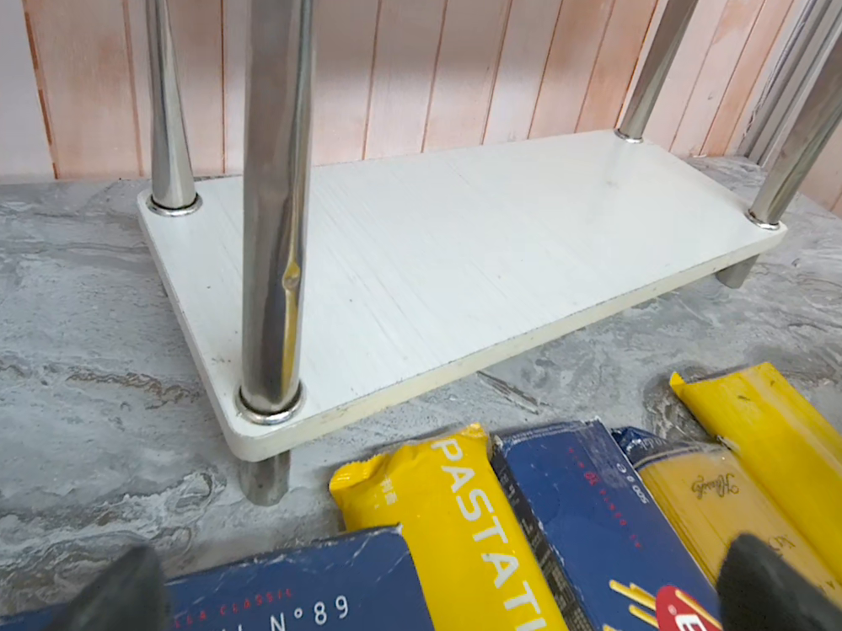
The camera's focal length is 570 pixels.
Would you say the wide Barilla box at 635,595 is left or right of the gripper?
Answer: Right.
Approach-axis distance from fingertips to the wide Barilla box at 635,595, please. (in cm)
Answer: 9.5 cm.
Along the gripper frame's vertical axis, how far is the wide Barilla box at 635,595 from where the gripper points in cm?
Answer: Down: 15.0 cm.
